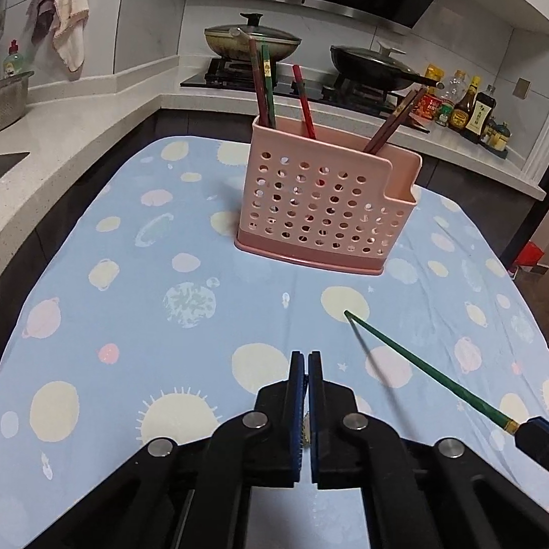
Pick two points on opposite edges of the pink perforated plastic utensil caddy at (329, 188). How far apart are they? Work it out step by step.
Actual size ≈ 15.9 cm
Edges: (314, 266), (341, 130)
Size in pixels = √((341 - 314)² + (266 - 130)²) = 139 px
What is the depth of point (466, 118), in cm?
102.7
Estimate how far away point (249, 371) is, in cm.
24.5
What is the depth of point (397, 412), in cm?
24.8
